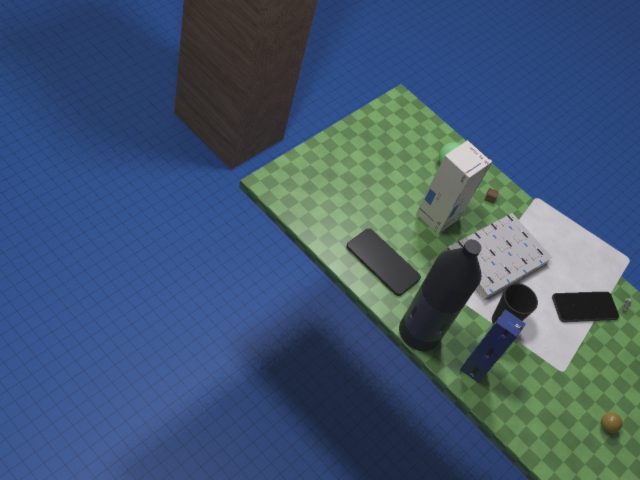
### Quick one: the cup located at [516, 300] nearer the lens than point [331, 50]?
Yes

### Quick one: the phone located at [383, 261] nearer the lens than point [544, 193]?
Yes

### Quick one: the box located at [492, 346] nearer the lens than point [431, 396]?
Yes

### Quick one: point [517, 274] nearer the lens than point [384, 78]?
Yes

